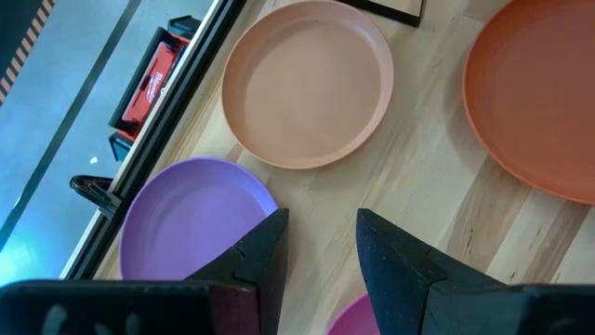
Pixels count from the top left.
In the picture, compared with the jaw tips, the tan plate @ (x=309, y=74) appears higher.
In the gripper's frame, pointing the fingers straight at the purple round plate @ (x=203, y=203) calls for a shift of 12.0 cm to the left and 9.6 cm down.
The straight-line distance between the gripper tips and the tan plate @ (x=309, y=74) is 26.0 cm.
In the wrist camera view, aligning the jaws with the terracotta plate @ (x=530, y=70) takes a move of 20.1 cm to the right and 4.8 cm up.
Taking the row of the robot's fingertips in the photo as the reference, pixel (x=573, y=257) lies below it.
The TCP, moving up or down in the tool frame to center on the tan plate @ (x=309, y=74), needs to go 4.0 cm up.
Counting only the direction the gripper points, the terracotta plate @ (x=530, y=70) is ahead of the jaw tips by 19.3 cm.
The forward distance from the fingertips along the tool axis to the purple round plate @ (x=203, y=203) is 21.0 cm.
